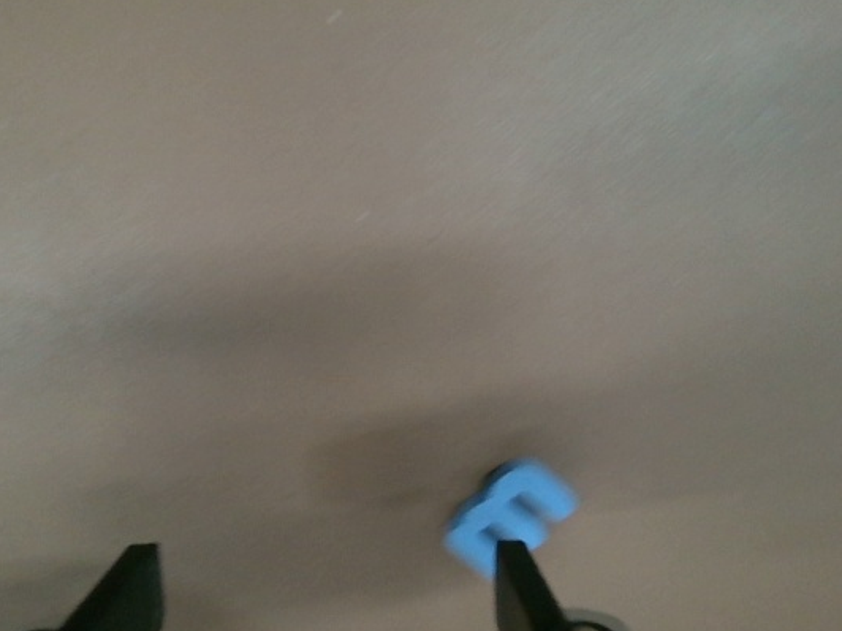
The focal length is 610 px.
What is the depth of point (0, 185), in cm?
19.2
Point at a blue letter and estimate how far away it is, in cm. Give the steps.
Location: (510, 511)
Endpoints: (463, 562), (553, 472)
Span in the image = √((553 - 463)² + (562 - 472)²) = 127 px
Actual span ≈ 4.0 cm
Depth = focal length × actual span / span in the image = 610 × 4.0 / 127 = 19.2 cm
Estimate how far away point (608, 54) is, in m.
0.17
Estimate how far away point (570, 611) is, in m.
0.20
